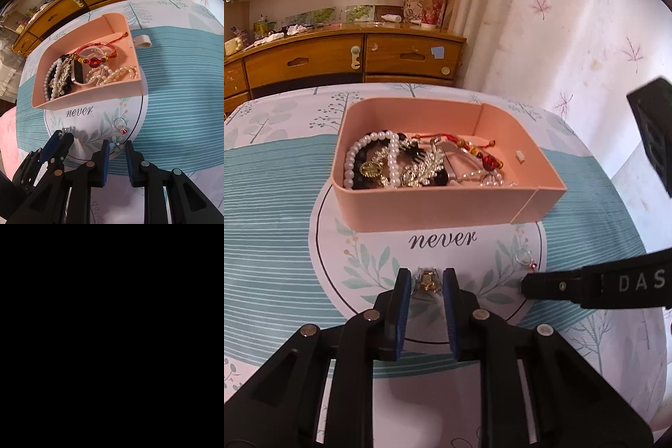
camera range to the wooden dresser located at (330, 62)	48.8 cm
distance from camera to the point at (274, 243)	12.1 cm
the pink tray located at (433, 210) depth	14.3 cm
distant one of the gold leaf brooch located at (423, 169), the point at (573, 145)	the point at (573, 145)
the point at (391, 204) distance to camera	12.8 cm
camera distance difference the point at (273, 94) vs the point at (565, 160)	20.0 cm
real distance the point at (573, 145) to the gold leaf brooch located at (423, 169)	33.9 cm
the point at (489, 280) depth (from camera)	15.3 cm
